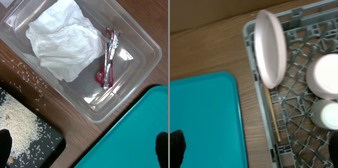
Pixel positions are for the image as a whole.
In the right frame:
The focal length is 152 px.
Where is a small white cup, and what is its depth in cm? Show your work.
Location: (330, 115)
Opposite edges: (327, 129), (332, 101)
Size in pixels = √((332 - 327)² + (129 - 101)²) = 28 px
True size ≈ 6.0 cm
Depth = focal length · true size / size in pixels = 152 · 6.0 / 28 = 32.6 cm
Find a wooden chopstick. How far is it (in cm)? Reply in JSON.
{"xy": [272, 114], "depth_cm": 41.9}
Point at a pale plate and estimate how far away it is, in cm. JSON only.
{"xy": [269, 46], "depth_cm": 37.7}
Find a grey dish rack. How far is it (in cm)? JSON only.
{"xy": [247, 34], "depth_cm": 40.6}
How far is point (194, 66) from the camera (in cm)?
52.3
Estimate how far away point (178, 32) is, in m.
0.56
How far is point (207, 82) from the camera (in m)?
0.50
